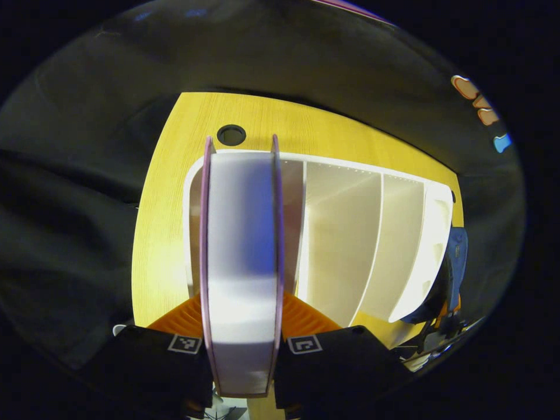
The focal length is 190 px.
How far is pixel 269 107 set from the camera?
13.38 inches

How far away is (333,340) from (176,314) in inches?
3.53

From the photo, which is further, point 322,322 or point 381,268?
point 381,268

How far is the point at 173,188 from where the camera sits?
0.27 m

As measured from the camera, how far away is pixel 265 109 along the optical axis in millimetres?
336

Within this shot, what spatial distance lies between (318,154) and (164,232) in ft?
1.08

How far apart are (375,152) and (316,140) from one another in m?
0.17

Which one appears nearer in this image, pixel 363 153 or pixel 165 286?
pixel 165 286

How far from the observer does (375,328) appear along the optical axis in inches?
14.90

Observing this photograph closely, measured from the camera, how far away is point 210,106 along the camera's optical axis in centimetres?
30.6

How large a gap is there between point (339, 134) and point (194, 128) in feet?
1.01

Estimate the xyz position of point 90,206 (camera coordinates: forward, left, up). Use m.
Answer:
(0.292, 0.475, 0.014)

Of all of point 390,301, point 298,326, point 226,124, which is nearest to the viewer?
point 298,326

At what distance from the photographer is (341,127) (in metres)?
0.38

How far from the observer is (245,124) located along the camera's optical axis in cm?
32.3

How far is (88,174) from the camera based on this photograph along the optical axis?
0.25 meters

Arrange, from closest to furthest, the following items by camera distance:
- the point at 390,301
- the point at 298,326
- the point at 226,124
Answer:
the point at 298,326 → the point at 390,301 → the point at 226,124

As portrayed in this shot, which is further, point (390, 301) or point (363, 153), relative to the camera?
point (363, 153)

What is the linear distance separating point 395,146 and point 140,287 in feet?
2.31

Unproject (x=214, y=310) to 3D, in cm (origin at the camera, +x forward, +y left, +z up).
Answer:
(7.6, 3.0, -5.7)

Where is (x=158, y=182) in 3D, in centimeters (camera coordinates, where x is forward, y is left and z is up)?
(26.2, 20.1, 5.4)

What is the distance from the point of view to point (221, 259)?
0.278 ft

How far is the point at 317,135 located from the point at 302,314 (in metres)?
0.37
